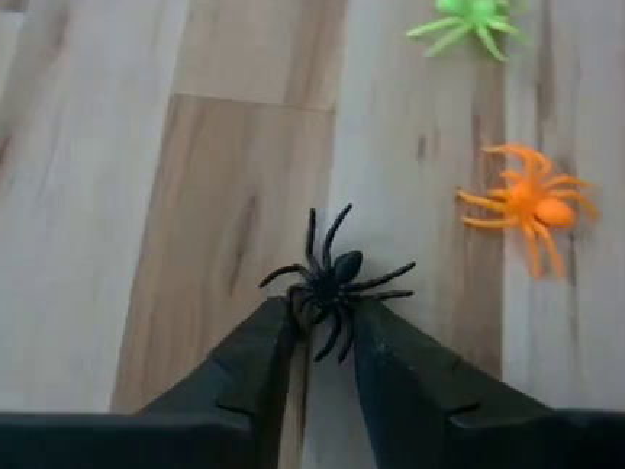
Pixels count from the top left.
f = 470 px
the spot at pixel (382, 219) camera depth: 3.8 inches
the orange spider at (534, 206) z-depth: 3.9 inches
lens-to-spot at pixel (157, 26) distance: 4.0 inches
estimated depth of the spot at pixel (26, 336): 3.4 inches
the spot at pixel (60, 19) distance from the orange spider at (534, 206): 4.3 inches
